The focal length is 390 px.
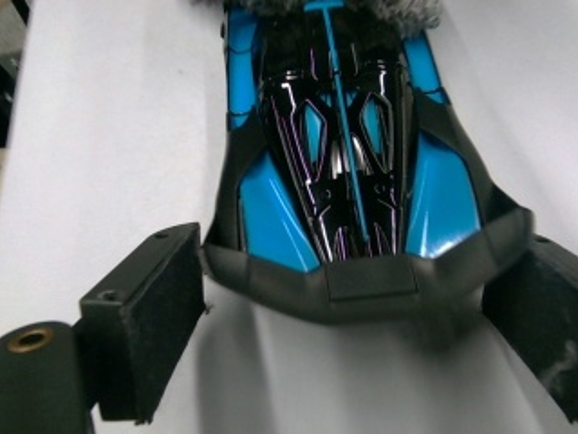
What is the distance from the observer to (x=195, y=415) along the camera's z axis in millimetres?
98

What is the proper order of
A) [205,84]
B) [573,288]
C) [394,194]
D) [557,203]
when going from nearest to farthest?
[573,288] → [394,194] → [557,203] → [205,84]

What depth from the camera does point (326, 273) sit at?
0.070 meters

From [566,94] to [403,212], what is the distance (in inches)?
3.92

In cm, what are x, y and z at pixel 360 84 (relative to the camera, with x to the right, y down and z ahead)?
(1.7, -3.1, 9.1)

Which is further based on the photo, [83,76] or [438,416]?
[83,76]

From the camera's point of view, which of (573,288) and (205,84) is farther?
(205,84)

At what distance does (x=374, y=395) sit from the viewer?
0.313ft

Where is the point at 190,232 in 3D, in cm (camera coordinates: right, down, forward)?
(-2.0, 0.3, 8.3)

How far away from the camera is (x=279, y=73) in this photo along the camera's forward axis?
0.313ft

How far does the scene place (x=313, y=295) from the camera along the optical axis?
0.068 m

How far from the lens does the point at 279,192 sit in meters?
0.083

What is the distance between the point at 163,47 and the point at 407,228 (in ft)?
0.451

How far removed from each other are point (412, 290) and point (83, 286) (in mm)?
97

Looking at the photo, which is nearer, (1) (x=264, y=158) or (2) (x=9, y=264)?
(1) (x=264, y=158)

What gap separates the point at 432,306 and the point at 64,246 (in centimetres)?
11.2

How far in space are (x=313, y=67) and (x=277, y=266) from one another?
51 mm

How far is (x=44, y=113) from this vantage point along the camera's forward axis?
0.155m

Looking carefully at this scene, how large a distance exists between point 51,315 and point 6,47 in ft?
5.101

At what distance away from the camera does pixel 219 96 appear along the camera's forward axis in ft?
0.487

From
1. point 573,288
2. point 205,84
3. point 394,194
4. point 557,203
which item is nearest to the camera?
point 573,288

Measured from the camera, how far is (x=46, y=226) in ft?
0.426

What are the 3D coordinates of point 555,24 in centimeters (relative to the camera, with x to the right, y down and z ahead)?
(10.4, -7.5, 14.8)
